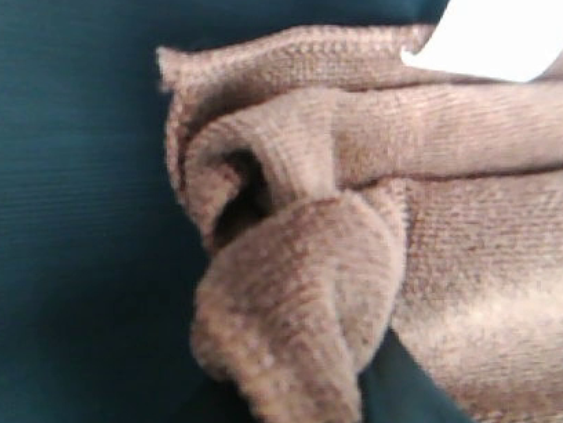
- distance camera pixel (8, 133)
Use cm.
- 14.0 cm.
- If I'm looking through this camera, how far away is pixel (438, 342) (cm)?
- 13.1 cm.
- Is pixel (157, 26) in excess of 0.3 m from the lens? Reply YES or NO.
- NO.
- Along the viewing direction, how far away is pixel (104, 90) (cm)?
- 14.1 cm.
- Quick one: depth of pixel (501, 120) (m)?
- 0.134 m.
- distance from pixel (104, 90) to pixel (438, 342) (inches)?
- 3.3 in.
